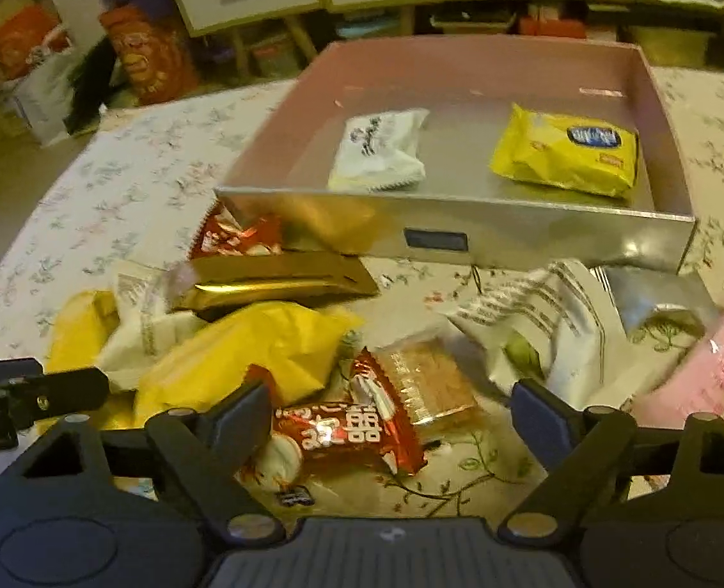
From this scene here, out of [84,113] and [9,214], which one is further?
[84,113]

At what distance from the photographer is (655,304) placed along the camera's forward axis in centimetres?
18.2

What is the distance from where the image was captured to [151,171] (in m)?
0.391

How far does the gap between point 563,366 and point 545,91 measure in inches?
10.55

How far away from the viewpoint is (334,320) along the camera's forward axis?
0.189 metres

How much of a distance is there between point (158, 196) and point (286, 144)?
125 mm

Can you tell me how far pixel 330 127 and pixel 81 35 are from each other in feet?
5.331

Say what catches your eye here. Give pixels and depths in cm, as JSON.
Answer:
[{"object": "white striped pouch", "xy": [549, 328], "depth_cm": 16.1}, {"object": "red wrapper", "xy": [238, 235], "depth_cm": 25.6}, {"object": "red candy pack", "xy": [344, 427], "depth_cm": 15.5}, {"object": "gold bar", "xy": [274, 280], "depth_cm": 22.6}, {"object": "white packet", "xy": [376, 149], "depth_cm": 28.5}, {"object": "large yellow bag", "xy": [254, 354], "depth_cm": 18.4}]

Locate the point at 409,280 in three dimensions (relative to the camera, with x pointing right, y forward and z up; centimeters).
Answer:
(2.4, 24.1, 0.7)

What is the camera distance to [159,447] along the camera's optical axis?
0.255 feet

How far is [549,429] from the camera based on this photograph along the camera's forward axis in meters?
0.102

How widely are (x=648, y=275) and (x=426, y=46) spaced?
0.249 meters

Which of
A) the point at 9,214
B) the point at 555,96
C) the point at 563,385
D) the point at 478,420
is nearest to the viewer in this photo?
the point at 563,385

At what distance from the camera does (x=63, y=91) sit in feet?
4.170

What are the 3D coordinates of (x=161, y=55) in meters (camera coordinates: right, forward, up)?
(-0.591, 1.168, 0.678)

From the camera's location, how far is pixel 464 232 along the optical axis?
0.722ft

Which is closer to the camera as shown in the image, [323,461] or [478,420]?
[323,461]

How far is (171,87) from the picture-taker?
124.7cm
